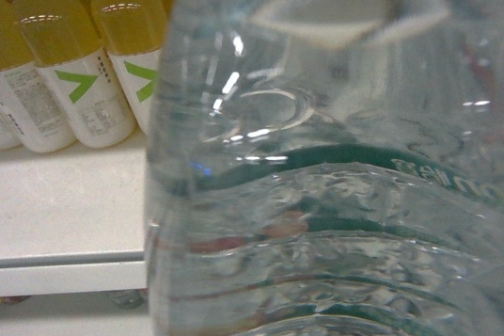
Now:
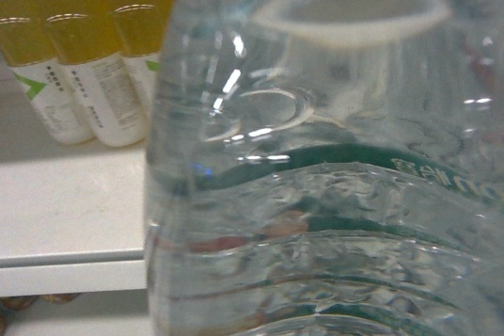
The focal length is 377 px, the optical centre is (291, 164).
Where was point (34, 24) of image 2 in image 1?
out of view
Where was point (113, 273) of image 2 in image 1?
[10, 280]
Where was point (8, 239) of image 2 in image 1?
out of view
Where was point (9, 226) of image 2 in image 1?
out of view
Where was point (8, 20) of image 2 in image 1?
out of view
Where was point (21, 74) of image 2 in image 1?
out of view
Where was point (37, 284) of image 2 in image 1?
out of view
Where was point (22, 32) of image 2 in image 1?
out of view
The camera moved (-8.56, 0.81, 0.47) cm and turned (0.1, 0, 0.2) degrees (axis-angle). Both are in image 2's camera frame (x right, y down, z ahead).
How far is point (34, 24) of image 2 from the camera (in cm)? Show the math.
In image 1: out of view, so can't triangulate
Depth ≈ 35.6 cm
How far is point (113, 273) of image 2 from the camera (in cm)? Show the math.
In image 1: (10, 280)
Lens distortion: small
Without the rotation = (10, 280) rotated by (-0.1, 0, -0.2) degrees = (10, 282)
Disparity in x = 10 - 113 = -103 px
Pixels from centre = 10 - 291 = -281 px
Depth = (focal length * move right - pixels from centre * move ahead) / disparity = (377 * (-8.56) - (-281) * 0.47) / (-103) = (-3227.12 - (-132.07)) / (-103) = -3095.05 / (-103) = 30.0 cm
